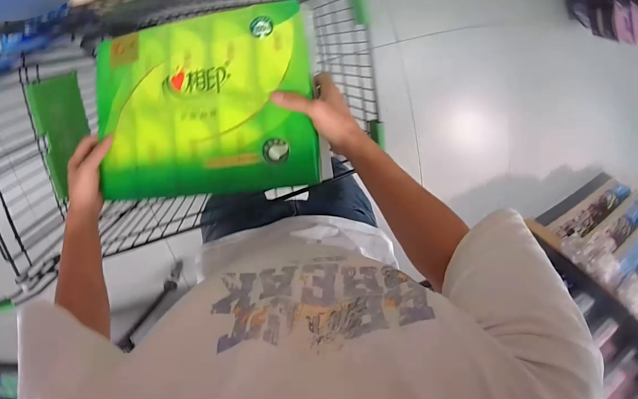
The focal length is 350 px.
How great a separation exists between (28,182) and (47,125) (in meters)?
0.13

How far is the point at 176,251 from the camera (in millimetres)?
1364

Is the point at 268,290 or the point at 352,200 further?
the point at 352,200

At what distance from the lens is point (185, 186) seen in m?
0.45

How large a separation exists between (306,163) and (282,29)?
18.6 centimetres

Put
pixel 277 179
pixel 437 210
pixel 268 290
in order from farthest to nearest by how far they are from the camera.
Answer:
pixel 277 179 > pixel 437 210 > pixel 268 290

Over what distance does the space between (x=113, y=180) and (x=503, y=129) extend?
1718mm

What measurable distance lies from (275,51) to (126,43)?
235mm

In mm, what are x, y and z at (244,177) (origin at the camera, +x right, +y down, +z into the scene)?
(-99, -29, 447)

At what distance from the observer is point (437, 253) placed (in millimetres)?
403

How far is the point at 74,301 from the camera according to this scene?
341 millimetres

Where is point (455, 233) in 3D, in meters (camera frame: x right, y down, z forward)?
(0.170, 0.044, 0.401)

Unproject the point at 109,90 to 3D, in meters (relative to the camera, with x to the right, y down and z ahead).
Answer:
(-0.309, -0.161, 0.427)

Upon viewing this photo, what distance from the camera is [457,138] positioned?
1524 millimetres

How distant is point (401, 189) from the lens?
0.42 m

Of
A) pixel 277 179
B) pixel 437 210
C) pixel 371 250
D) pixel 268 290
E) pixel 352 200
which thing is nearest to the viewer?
pixel 268 290

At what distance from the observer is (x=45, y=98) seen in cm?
49.4

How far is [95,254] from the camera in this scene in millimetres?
401

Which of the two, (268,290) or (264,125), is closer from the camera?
(268,290)

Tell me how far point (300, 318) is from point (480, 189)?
5.360 ft

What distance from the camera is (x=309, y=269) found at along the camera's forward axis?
1.145ft

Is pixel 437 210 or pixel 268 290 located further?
pixel 437 210

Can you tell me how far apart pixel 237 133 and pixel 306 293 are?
9.20 inches
